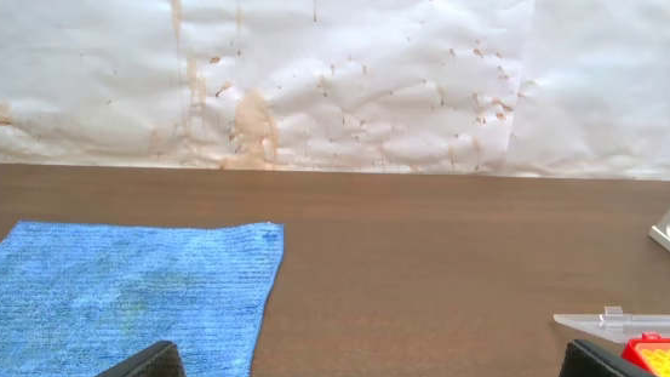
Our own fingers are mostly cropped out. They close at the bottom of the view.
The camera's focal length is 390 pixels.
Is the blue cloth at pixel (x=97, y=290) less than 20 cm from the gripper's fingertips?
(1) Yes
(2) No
2

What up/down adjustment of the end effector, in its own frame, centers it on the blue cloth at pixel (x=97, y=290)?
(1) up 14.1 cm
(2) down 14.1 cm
2

